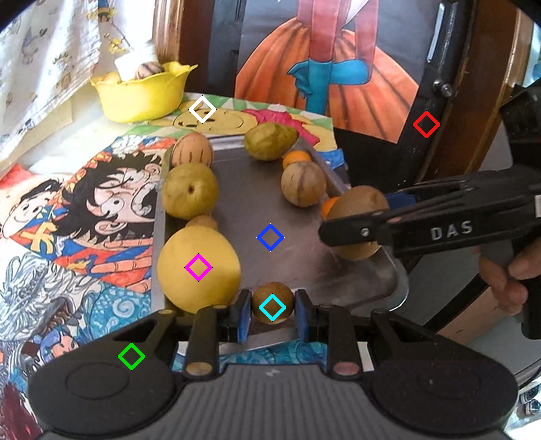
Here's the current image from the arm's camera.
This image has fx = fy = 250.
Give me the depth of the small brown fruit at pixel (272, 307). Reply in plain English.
Close to 145 millimetres.

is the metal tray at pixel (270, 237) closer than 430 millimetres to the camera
Yes

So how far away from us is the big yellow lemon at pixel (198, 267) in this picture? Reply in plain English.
The depth is 143 millimetres.

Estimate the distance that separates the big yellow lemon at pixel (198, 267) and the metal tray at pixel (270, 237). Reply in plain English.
Close to 97 millimetres.

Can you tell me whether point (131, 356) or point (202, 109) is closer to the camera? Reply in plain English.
Point (131, 356), it seems.

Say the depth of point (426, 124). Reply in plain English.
That's 712 millimetres.

